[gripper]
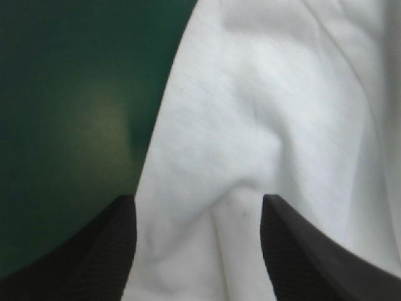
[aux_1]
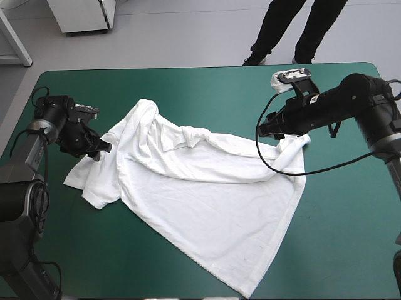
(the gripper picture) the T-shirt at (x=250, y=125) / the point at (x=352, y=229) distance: 0.067 m
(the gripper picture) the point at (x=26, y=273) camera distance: 0.068 m
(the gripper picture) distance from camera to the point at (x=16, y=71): 0.138 m
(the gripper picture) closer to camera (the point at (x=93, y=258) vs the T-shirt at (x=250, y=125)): the point at (x=93, y=258)
